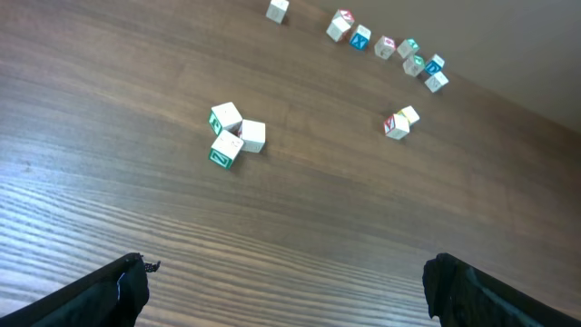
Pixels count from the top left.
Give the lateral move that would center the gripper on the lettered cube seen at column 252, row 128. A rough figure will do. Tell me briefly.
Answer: My estimate is 2in left.
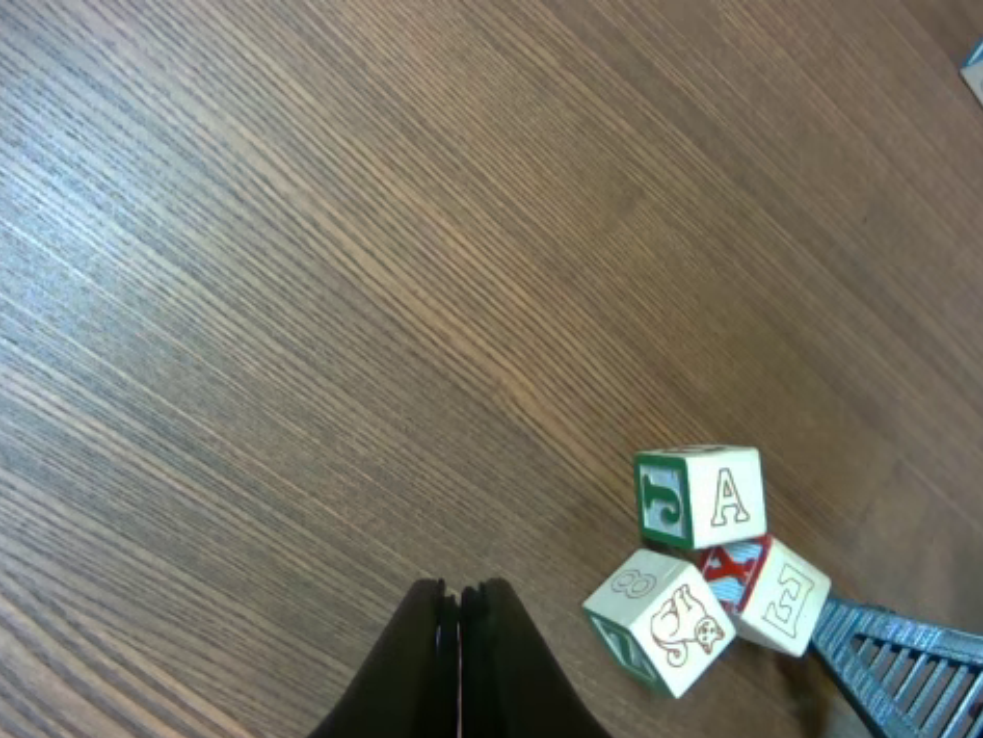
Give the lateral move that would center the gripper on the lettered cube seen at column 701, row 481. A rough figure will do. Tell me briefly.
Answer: My estimate is 3in right.
